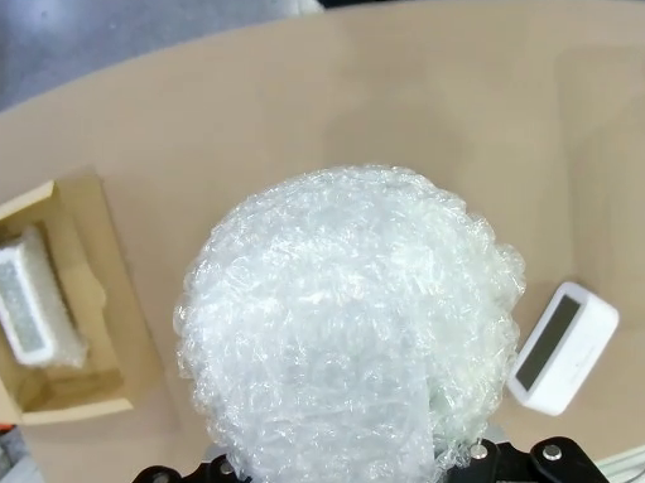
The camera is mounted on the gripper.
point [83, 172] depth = 478 millimeters
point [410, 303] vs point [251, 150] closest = point [410, 303]
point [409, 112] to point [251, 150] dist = 165 millimeters
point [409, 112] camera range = 447 millimeters
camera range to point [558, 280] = 463 millimeters
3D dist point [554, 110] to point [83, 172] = 526 millimeters
